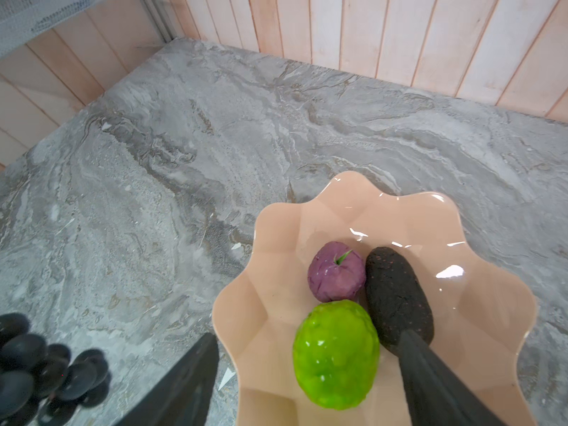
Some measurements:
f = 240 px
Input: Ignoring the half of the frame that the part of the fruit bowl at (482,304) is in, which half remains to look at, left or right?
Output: left
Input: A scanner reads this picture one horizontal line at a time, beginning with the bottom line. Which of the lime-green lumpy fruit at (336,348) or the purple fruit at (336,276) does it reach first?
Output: the lime-green lumpy fruit
